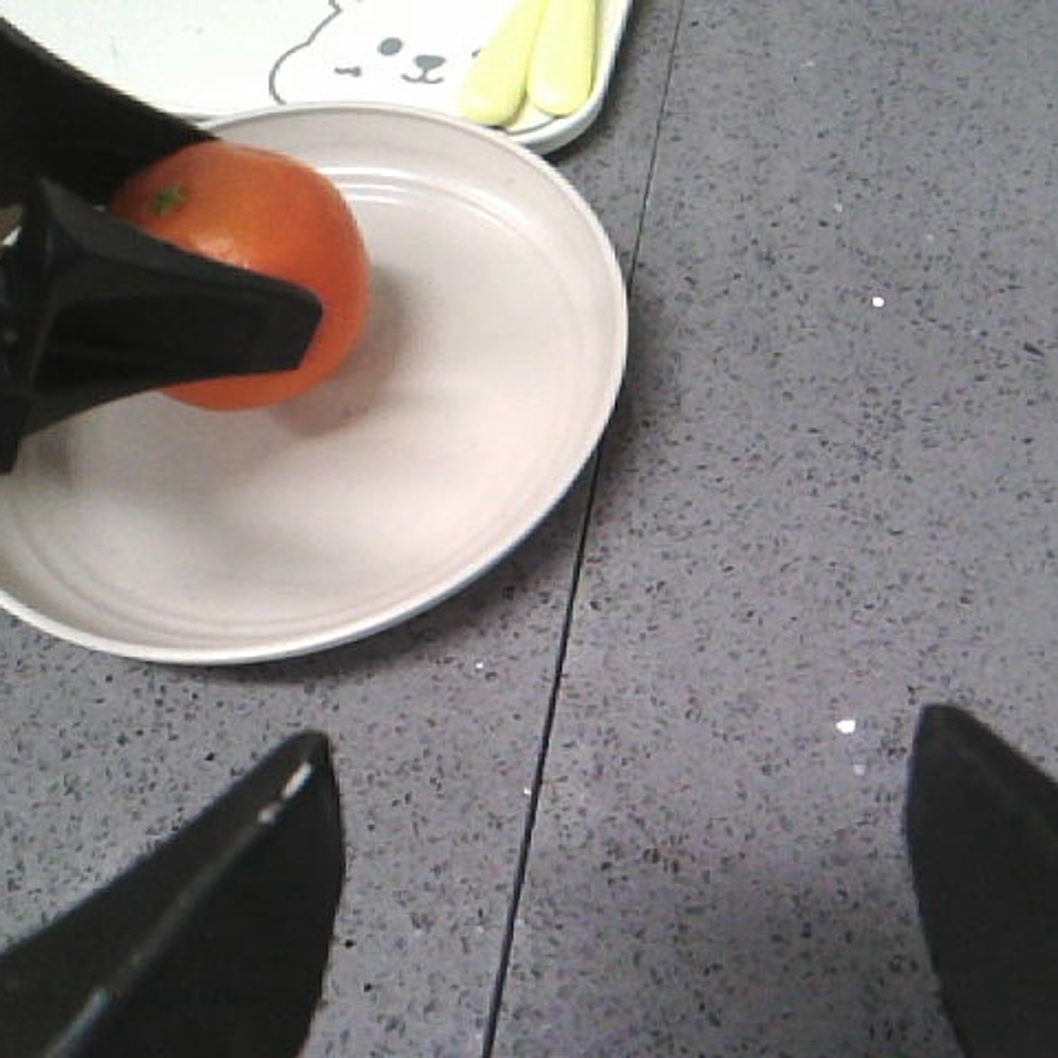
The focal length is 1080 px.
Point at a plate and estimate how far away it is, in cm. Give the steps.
Pixel: (426, 508)
Edge pixels: (98, 649), (530, 157)
Span in the image = √((530 - 98)² + (649 - 157)²) = 655 px
Physical span ≈ 18.9 cm
Distance = focal length × physical span / span in the image = 1080 × 18.9 / 655 = 31.2 cm
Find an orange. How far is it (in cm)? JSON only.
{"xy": [272, 252], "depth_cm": 27.8}
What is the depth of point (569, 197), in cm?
32.7
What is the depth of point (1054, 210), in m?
0.35
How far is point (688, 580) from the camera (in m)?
0.28
